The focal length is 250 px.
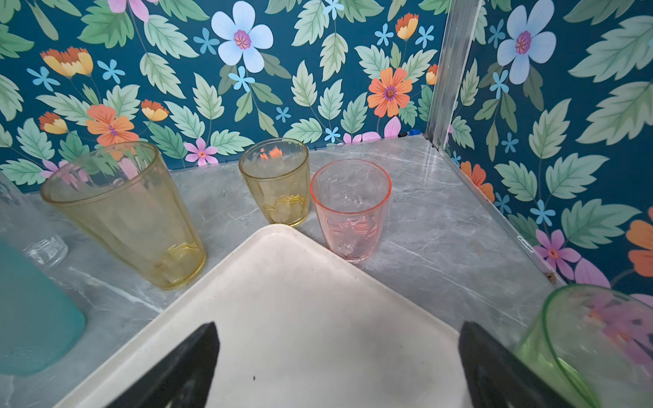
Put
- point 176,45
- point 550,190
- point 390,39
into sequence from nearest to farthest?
point 550,190, point 176,45, point 390,39

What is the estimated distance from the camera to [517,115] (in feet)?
1.100

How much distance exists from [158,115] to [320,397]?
0.464 m

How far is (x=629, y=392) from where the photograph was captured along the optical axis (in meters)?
0.190

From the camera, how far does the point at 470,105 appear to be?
425 millimetres

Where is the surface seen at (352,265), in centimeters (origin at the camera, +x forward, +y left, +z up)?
(28.0, -3.1, -6.5)

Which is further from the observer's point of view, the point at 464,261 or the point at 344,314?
the point at 464,261

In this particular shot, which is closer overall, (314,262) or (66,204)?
(66,204)

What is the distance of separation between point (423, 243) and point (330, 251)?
114 mm

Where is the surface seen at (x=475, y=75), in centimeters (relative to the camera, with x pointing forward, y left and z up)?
(39.9, -25.1, 20.2)

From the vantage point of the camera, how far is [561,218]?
0.982 feet

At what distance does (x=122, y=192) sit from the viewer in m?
0.198

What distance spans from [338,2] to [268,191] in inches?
11.71

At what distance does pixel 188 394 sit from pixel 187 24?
440mm

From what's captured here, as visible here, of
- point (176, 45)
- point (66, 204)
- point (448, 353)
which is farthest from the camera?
point (176, 45)

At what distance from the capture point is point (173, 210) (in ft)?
0.809

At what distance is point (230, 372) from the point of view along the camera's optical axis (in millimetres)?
228

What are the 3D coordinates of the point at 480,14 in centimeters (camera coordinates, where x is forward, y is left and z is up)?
(36.6, -24.0, 27.8)

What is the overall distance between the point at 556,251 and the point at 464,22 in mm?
347

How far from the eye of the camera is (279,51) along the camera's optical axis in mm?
397

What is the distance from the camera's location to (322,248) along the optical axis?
0.303 m

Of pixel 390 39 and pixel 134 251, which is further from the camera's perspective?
pixel 390 39

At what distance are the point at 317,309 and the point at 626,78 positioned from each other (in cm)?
35.9
